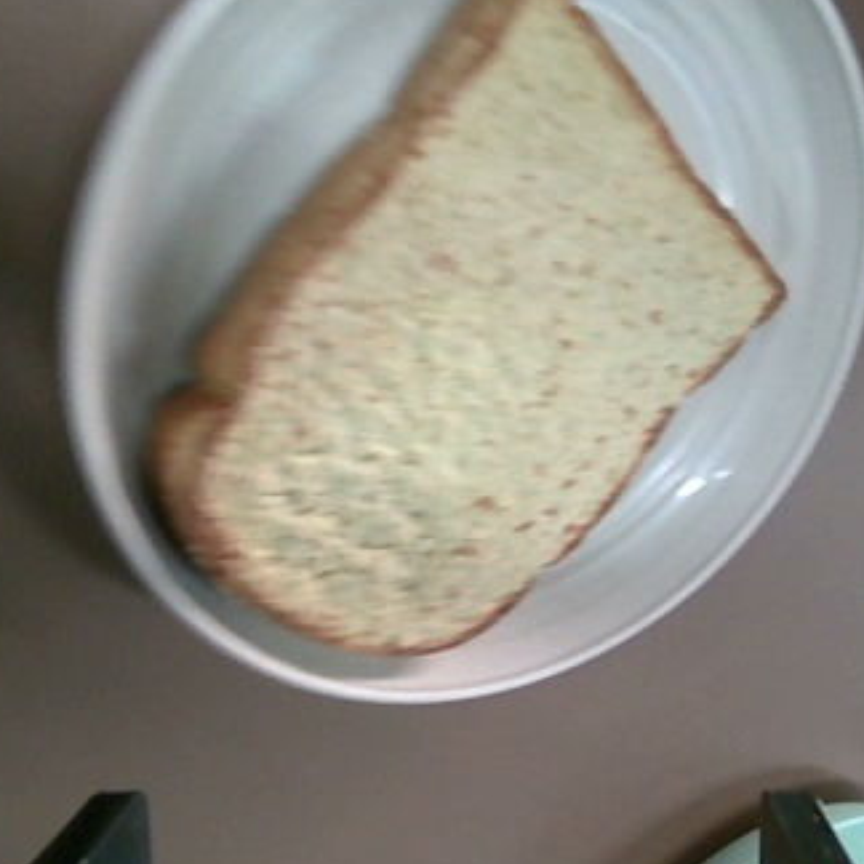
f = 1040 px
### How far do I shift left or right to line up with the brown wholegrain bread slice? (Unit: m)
0.01 metres to the left

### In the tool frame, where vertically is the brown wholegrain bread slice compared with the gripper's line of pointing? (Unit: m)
0.07 metres up

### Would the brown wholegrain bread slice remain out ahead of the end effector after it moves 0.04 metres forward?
yes

